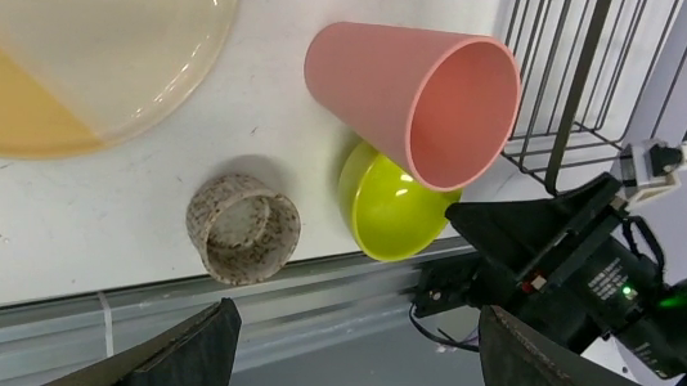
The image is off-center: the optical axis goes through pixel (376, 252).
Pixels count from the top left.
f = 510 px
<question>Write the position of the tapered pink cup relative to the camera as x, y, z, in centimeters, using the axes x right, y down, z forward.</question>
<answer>[4.4, -9.0, 33.4]</answer>
